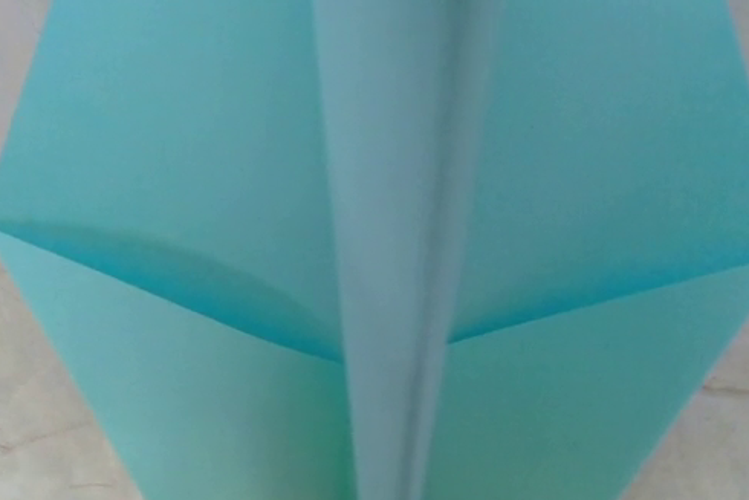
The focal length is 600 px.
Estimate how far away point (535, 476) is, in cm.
8.5
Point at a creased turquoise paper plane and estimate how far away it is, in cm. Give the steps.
Position in the image: (387, 253)
Endpoints: (45, 329), (737, 329)
Span in the image = 737 − 45 = 692 px
Real span ≈ 9.6 cm
Depth = focal length × real span / span in the image = 600 × 9.6 / 692 = 8.3 cm
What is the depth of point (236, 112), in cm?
7.6
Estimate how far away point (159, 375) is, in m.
0.084
